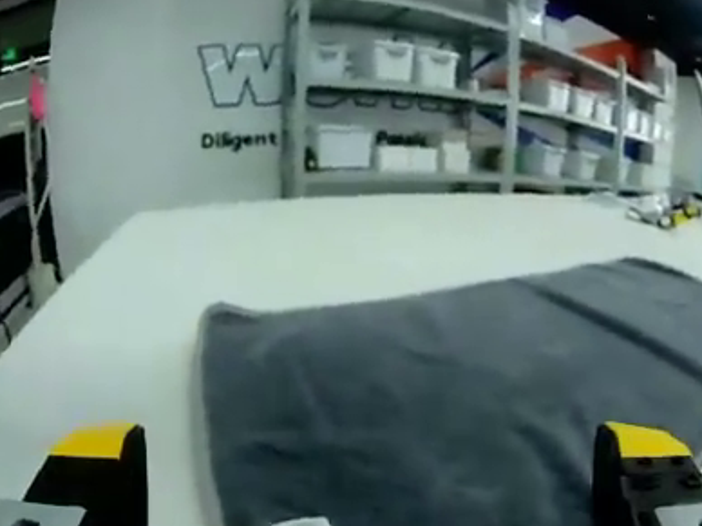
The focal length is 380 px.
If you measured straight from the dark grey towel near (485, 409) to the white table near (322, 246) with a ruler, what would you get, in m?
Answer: about 0.43 metres
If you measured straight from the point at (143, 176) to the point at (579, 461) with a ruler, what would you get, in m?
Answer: about 2.74 metres
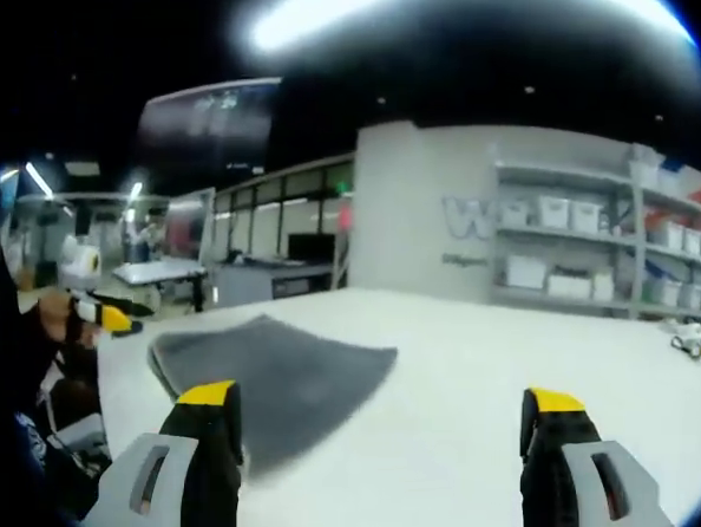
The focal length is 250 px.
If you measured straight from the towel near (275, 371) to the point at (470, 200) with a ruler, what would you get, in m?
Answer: about 2.73 metres
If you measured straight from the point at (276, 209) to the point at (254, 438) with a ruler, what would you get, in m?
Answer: about 4.73 metres
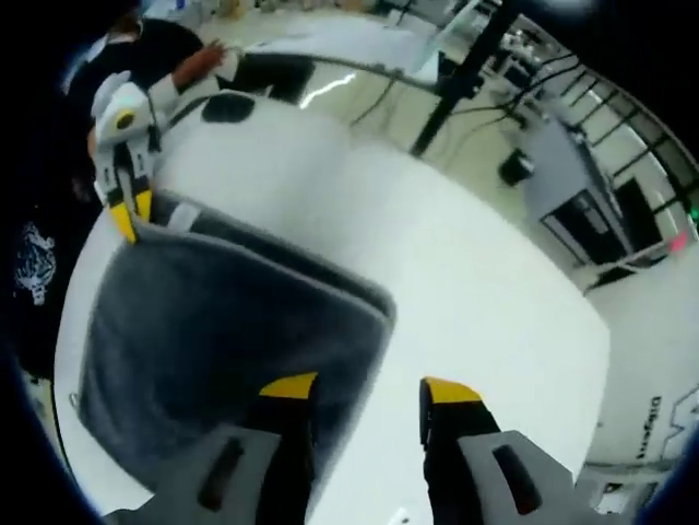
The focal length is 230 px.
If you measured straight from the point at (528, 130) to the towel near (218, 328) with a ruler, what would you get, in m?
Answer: about 3.00 metres
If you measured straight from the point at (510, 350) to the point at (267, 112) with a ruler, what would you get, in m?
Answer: about 0.51 metres
